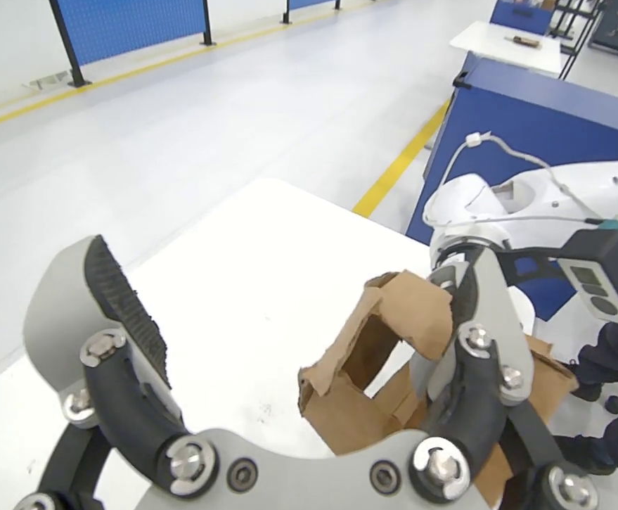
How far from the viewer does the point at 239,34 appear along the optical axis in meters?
3.480

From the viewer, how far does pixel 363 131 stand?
7.407ft

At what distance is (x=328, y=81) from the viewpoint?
2772 mm

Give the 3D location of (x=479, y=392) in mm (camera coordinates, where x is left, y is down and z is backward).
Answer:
(-39, 31, -77)

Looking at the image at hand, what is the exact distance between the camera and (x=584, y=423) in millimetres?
1078

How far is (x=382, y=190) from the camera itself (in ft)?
5.999

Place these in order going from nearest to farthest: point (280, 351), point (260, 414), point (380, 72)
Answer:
point (260, 414), point (280, 351), point (380, 72)

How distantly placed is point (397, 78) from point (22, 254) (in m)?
3.004

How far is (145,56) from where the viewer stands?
2.889m

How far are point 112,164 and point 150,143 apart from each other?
0.898 feet

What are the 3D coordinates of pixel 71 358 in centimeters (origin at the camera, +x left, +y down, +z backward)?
(5.2, 2.3, -7.3)

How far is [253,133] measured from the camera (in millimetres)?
2139

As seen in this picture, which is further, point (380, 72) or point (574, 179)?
point (380, 72)

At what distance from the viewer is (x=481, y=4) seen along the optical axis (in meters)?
5.101

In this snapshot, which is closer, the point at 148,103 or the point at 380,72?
the point at 148,103

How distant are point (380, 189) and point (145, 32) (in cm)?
243.7

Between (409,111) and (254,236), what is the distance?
2.334 m
